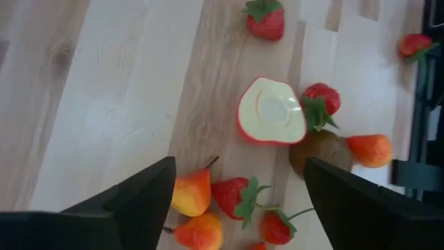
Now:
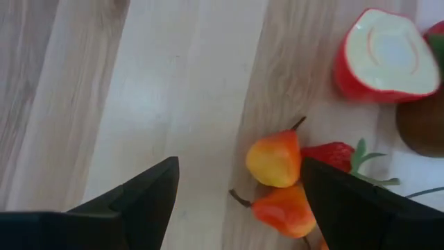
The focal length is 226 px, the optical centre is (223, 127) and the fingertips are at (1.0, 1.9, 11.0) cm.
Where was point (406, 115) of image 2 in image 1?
[295, 153]
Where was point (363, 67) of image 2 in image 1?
[251, 123]
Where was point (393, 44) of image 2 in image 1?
[274, 104]
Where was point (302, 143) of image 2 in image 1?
[215, 178]
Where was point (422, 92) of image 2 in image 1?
[292, 140]
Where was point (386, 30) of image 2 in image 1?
[270, 93]
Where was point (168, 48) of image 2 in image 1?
[104, 102]
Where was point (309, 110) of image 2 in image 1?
[222, 151]
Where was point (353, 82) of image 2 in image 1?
[243, 134]
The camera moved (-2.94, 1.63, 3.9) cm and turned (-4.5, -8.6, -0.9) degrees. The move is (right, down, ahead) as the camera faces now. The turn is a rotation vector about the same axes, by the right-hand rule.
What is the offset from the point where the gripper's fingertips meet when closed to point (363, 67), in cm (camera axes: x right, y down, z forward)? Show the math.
In image 1: (251, 123)
Lens distortion: small
With the camera's turn undone = (251, 123) rotated by (4.5, 8.6, 0.9) degrees = (287, 105)
Parallax in x = 287 - 363 = -76 px
Pixels from centre = 287 - 223 = 64 px
Depth = (focal length * move right - pixels from centre * move ahead) / parallax = (226 * (-2.94) - 64 * 3.9) / (-76) = (-664.44 - 249.6) / (-76) = -914.04 / (-76) = 12.0 cm
Right of the camera ≈ 7.6 cm
Down from the camera ≈ -3.2 cm
Offset = (right, down, depth) - fingertips = (7.6, -3.2, 12.0) - (1.0, 1.9, 11.0) = (6.6, -5.1, 1.0) cm
Between the fingers? no
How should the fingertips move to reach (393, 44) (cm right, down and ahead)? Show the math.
In image 1: (274, 104)
Lens distortion: small
With the camera's turn undone = (274, 104) rotated by (4.5, 8.6, 0.9) degrees = (313, 85)
Parallax in x = 313 - 393 = -80 px
Pixels from centre = 313 - 223 = 90 px
Depth = (focal length * move right - pixels from centre * move ahead) / parallax = (226 * (-2.94) - 90 * 3.9) / (-80) = (-664.44 - 351) / (-80) = -1015.44 / (-80) = 12.7 cm
Right of the camera ≈ 9.7 cm
Down from the camera ≈ -4.8 cm
Offset = (right, down, depth) - fingertips = (9.7, -4.8, 12.7) - (1.0, 1.9, 11.0) = (8.7, -6.7, 1.7) cm
Between the fingers? no
